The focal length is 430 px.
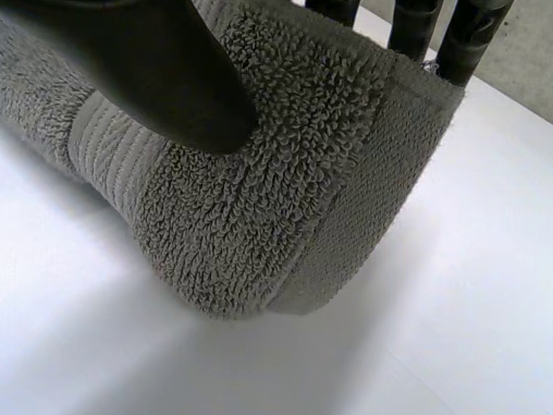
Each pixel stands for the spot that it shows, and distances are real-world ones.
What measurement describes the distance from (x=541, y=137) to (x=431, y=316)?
371 mm

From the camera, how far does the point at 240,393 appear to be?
19.2 cm

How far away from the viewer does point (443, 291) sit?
10.91 inches

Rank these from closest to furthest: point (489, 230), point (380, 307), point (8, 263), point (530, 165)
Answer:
point (8, 263) → point (380, 307) → point (489, 230) → point (530, 165)

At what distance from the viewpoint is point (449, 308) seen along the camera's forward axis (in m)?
0.269

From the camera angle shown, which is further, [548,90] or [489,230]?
[548,90]

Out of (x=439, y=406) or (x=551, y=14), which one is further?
(x=551, y=14)

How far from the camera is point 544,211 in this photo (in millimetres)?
390

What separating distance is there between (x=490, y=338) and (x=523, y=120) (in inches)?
14.62

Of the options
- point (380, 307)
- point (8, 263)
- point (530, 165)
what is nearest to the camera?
point (8, 263)

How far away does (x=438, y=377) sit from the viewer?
0.772ft

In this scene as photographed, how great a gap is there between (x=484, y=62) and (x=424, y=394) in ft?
1.751

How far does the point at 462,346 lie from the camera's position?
0.254 m

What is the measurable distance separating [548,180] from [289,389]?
0.379m

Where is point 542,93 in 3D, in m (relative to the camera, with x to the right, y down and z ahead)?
(0.364, -0.156, 0.574)

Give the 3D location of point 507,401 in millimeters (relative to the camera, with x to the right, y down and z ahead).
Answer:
(131, 110, 246)

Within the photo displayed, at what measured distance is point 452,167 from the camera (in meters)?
0.380

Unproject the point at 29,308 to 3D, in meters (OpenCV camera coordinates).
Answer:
(-0.103, 0.042, 0.180)

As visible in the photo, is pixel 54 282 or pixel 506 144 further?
pixel 506 144

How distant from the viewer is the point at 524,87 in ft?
1.920

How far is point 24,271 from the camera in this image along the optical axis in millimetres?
188

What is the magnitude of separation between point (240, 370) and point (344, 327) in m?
0.064
